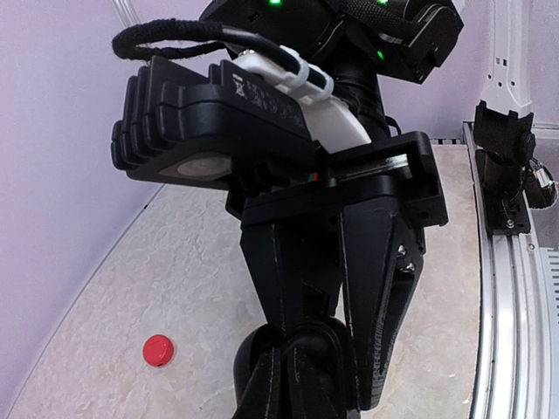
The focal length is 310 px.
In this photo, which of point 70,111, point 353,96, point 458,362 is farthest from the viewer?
point 70,111

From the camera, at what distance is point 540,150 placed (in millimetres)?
427

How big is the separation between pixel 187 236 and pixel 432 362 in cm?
46.9

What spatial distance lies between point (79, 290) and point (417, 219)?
0.715 meters

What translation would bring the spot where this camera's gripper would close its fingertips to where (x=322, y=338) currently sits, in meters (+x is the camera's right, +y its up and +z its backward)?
(0.013, 0.007, -0.005)

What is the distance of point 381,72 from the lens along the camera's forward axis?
176 millimetres

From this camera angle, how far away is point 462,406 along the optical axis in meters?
0.230

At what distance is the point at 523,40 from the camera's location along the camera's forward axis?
234 millimetres

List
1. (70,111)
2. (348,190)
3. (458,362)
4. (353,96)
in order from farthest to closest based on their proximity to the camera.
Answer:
(70,111), (458,362), (353,96), (348,190)

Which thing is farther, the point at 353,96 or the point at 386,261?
the point at 353,96

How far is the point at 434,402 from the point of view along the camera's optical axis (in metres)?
0.246

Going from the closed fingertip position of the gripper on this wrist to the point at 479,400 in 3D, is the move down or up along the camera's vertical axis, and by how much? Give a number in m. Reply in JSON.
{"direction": "down", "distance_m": 0.143}

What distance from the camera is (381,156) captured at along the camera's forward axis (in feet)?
0.377

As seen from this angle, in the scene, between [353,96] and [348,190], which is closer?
[348,190]

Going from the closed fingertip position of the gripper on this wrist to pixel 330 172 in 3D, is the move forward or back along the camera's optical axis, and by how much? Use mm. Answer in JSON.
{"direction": "forward", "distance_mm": 27}

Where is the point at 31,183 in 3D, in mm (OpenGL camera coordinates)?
(-505, 54, -484)

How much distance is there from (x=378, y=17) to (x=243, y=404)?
17.7 cm

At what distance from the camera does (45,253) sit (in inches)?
20.24

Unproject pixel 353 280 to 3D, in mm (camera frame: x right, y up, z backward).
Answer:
(25, -25, -104)

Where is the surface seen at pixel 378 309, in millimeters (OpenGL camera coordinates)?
(35, -35, -102)

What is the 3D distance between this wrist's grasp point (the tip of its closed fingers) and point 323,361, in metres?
0.014

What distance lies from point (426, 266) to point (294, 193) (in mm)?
314

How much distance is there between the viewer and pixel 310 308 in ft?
0.455

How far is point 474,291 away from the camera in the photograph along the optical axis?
0.318 metres

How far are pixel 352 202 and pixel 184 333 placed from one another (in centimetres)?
38.9

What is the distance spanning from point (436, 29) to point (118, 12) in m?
0.805
